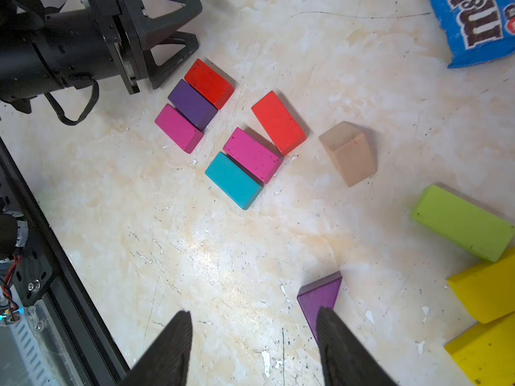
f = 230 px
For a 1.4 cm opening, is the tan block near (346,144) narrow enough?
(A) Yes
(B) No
(B) No
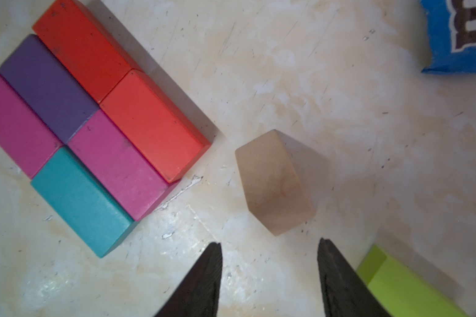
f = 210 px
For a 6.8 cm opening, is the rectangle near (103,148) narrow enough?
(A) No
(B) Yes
(B) Yes
